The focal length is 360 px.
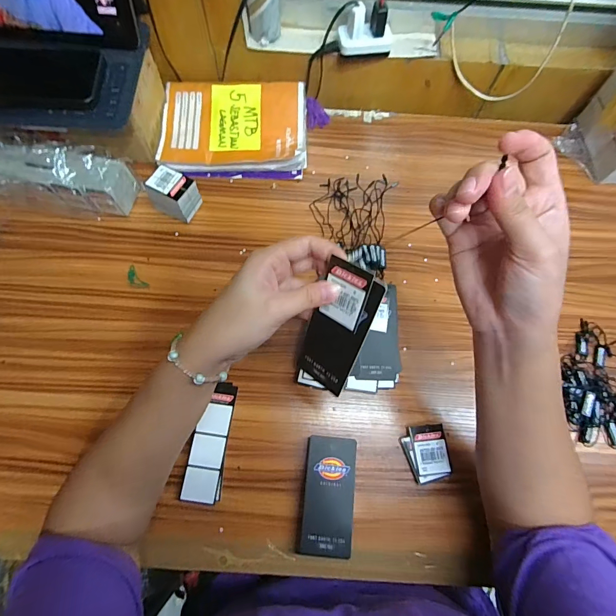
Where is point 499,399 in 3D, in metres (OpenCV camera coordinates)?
(0.144, 0.069, 0.272)

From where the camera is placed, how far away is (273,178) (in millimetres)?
516

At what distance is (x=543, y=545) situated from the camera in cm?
28.3

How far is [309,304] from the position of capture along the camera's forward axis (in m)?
0.27

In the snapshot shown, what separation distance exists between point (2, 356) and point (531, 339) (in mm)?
531

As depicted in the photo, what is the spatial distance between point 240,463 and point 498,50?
645mm

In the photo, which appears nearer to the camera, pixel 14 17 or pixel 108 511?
pixel 108 511

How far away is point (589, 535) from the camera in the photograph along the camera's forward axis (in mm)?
284

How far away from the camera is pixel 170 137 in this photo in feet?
1.69

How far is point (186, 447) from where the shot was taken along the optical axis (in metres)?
0.39

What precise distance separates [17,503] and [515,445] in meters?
0.48

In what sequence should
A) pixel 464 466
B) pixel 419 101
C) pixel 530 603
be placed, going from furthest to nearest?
pixel 419 101 > pixel 464 466 > pixel 530 603

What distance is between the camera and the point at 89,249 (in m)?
0.48

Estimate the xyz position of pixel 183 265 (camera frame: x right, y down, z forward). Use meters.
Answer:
(-0.160, -0.055, 0.468)

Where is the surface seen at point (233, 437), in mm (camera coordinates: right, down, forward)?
(-81, 141, 396)

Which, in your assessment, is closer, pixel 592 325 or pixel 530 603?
pixel 530 603

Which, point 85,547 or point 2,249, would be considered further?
point 2,249

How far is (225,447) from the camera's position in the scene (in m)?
0.39

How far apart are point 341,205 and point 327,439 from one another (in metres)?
0.31

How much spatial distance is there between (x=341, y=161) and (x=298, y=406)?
352mm

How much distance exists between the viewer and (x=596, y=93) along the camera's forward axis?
0.52 meters

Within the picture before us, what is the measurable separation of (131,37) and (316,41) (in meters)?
0.24

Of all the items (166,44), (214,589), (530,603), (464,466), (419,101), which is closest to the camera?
(530,603)
